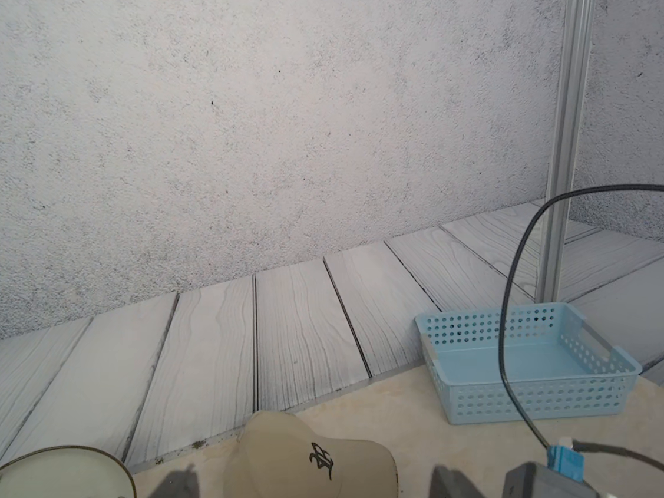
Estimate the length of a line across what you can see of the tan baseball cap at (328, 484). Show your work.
Physical size ≈ 22.7 cm
Endpoints: (225, 471), (398, 494)
Size in pixels = √((398 − 225)² + (494 − 471)²) = 175 px
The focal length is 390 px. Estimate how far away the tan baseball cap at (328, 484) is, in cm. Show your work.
Distance = focal length × physical size ÷ size in pixels = 390 × 22.7 ÷ 175 = 50.6 cm
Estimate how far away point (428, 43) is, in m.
0.653
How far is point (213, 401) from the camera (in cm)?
65.0
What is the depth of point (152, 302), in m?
0.589
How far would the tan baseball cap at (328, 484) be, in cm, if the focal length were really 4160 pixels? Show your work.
Distance = focal length × physical size ÷ size in pixels = 4160 × 22.7 ÷ 175 = 539.6 cm
